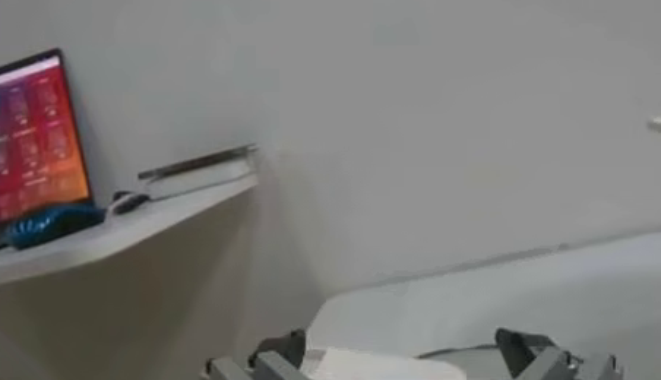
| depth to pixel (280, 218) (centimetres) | 73 |
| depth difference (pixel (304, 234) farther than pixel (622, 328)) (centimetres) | 31 |
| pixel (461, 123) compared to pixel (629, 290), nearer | pixel (629, 290) |
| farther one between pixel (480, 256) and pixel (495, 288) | pixel (480, 256) |
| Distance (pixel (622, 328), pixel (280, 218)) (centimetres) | 48 |
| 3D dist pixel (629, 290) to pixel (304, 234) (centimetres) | 44 |
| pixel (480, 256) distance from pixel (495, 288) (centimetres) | 9 |
